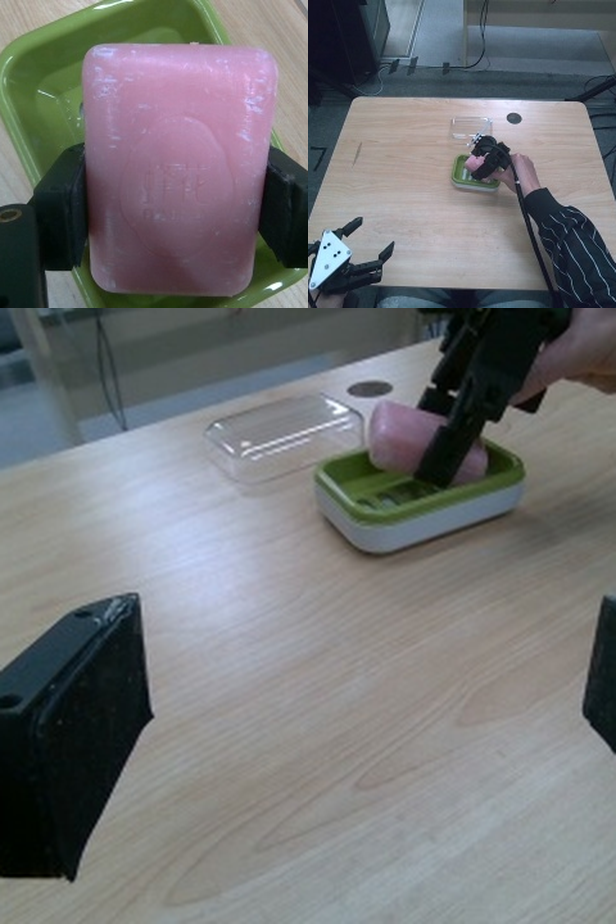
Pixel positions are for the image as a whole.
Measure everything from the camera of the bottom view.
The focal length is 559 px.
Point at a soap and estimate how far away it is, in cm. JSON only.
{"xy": [401, 432], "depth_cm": 36.1}
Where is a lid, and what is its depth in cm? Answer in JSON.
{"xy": [283, 432], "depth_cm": 49.2}
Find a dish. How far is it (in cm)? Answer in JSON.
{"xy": [417, 506], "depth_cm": 35.3}
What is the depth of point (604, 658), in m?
0.10
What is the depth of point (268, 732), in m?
0.28
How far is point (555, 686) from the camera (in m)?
0.28
